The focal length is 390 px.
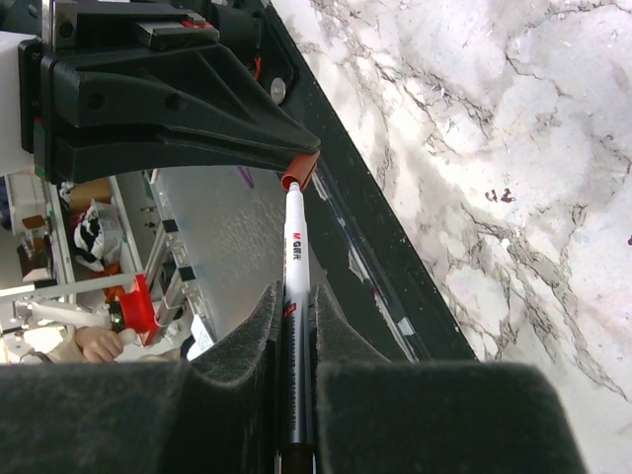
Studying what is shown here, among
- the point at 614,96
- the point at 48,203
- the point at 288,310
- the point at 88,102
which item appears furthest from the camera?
the point at 48,203

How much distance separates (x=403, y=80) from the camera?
32.4 cm

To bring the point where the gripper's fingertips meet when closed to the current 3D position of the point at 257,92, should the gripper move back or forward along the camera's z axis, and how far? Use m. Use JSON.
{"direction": "forward", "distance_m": 0.064}

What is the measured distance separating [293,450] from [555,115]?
0.821ft

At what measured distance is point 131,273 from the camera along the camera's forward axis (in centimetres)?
210.0

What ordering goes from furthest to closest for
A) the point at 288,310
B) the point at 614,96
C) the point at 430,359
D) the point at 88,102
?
the point at 430,359
the point at 614,96
the point at 88,102
the point at 288,310

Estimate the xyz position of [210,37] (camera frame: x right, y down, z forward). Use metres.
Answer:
(-0.058, -0.109, 0.206)

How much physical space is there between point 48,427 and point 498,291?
0.980 feet

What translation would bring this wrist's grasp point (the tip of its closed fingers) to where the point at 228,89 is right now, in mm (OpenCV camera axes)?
(-41, -98, 52)

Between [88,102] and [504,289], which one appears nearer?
[88,102]

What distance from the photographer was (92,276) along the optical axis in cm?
205.3

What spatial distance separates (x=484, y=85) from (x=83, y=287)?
2133mm

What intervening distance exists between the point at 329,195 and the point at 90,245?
6.628ft

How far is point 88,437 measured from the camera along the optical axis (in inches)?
1.20

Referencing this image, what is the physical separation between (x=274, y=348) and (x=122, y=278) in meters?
2.218

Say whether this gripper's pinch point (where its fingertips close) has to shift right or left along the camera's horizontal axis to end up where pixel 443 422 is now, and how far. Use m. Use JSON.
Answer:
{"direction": "right", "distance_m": 0.016}

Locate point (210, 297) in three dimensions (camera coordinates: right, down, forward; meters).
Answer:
(-0.204, 0.109, 0.731)

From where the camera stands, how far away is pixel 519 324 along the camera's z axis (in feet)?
0.906

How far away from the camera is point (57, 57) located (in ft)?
0.459

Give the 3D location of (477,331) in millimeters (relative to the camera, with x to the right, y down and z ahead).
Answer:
(125, 72, 304)

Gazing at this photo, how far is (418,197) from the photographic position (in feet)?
1.084

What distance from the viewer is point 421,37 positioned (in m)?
0.305

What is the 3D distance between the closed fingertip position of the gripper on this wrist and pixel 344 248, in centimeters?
26.4

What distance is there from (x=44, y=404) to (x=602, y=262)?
0.278m

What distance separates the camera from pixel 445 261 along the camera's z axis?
31.8 centimetres

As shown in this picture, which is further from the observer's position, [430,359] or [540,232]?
[430,359]

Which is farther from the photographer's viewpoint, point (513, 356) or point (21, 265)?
point (21, 265)
